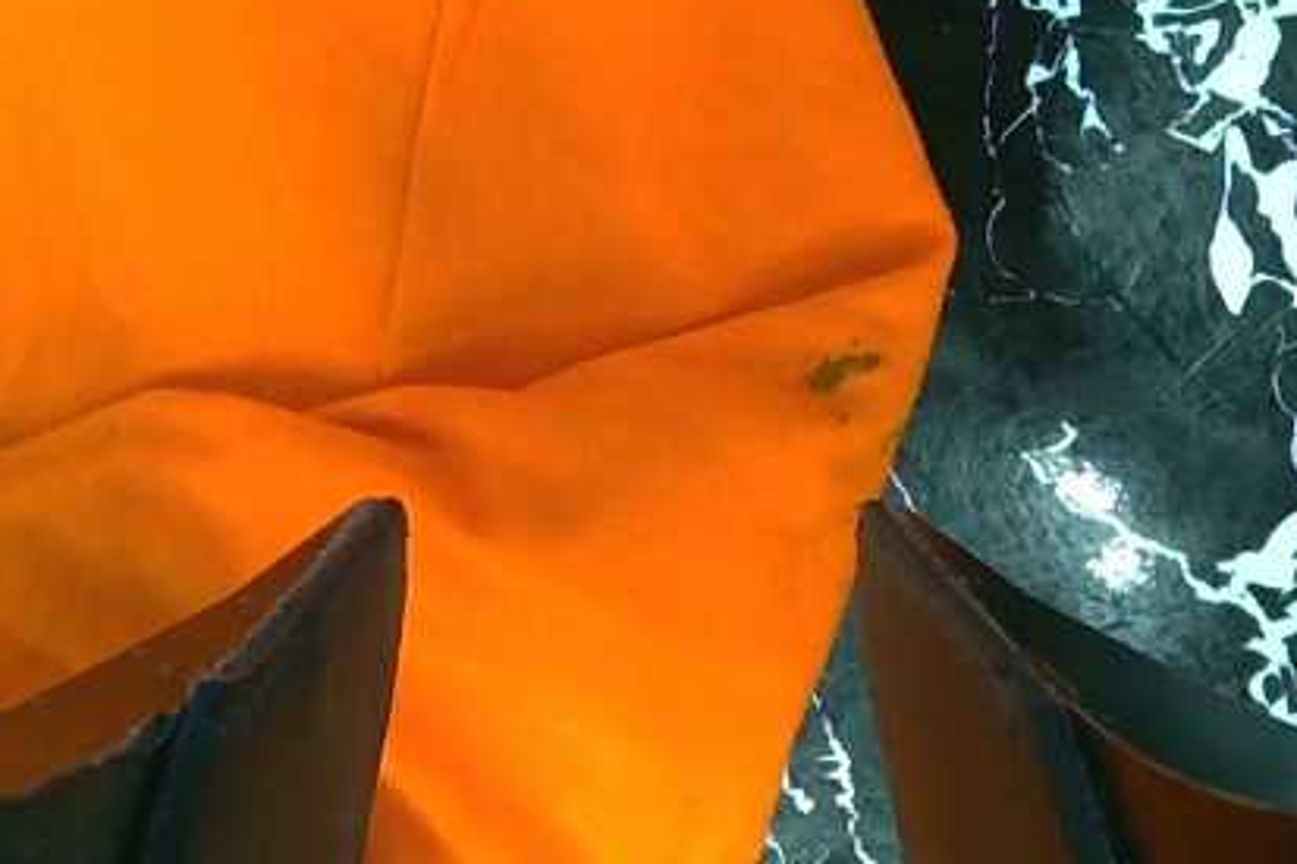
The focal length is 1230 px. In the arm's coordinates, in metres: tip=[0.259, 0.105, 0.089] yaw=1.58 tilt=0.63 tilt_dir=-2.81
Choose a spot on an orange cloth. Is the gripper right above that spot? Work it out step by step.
Orange cloth: at (365, 102)
Where the gripper would land: (712, 392)
Offset right in the image ≈ -0.065 m
Offset up in the image ≈ 0.047 m
Image right, in the arm's axes = (cos(yaw), sin(yaw)) = (cos(1.58), sin(1.58)) = (-0.009, 1.000)
Image up, in the arm's axes = (-sin(yaw), cos(yaw)) = (-1.000, -0.009)
Move = offset right × image right + offset up × image up = -0.065 × (-0.009, 1.000) + 0.047 × (-1.000, -0.009) = (-0.046, -0.065) m
New position = tip + move = (0.259, 0.105) + (-0.046, -0.065) = (0.213, 0.040) m
Length of the move = √((-0.046)² + (-0.065)²) = 0.080 m
Lined up (within 0.02 m)? 0.080 ≥ 0.02, so no
